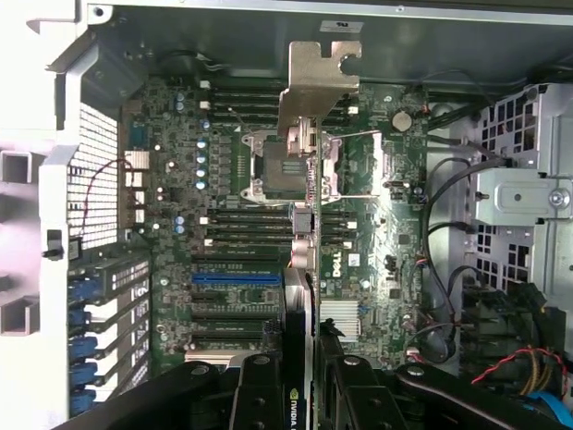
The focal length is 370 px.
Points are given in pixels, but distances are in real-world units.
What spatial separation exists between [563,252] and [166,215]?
369 mm

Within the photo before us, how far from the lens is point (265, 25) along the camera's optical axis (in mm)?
255

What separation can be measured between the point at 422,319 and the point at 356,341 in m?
0.08

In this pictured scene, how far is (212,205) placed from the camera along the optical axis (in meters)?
0.38

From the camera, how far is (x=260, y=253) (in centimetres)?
37.8

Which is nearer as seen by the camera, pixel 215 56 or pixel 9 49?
pixel 215 56

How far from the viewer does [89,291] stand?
0.846 ft

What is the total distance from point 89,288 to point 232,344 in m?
0.17

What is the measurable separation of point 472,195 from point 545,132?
0.08 metres

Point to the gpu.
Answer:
(301, 273)

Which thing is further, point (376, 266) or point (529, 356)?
point (376, 266)

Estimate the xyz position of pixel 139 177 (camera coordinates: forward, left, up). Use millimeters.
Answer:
(344, 140, 36)

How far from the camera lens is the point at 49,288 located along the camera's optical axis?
8.82 inches

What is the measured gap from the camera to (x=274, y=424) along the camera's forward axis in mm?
72

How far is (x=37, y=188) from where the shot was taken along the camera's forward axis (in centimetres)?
38.2

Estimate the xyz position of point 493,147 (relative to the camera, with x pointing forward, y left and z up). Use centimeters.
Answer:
(37.3, -21.3, 6.9)

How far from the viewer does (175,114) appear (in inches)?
14.66

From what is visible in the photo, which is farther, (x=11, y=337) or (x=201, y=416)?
(x=11, y=337)
